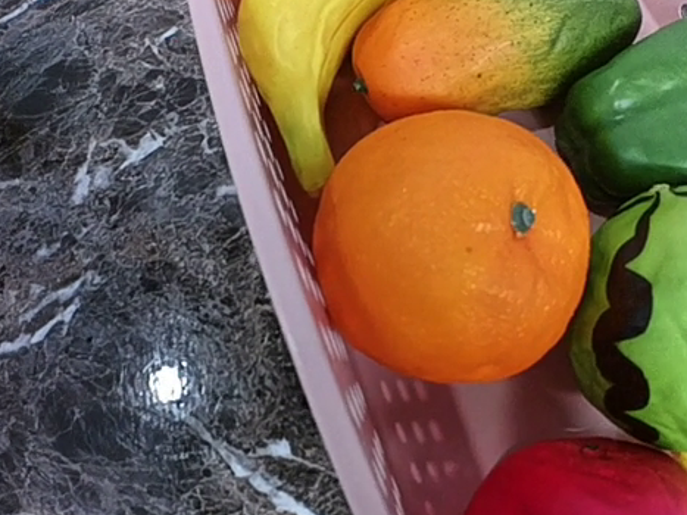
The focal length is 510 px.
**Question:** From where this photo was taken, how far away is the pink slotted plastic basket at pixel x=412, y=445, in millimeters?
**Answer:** The depth is 164 mm.

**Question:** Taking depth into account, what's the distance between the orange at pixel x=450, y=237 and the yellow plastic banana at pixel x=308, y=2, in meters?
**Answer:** Roughly 0.079 m.

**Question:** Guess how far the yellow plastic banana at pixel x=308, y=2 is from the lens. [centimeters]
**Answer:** It's roughly 12.0 cm from the lens.

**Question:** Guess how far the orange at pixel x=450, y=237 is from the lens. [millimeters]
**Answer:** 107 mm from the camera.

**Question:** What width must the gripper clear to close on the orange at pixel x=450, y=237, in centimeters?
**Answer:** Around 6.8 cm, I'd say.

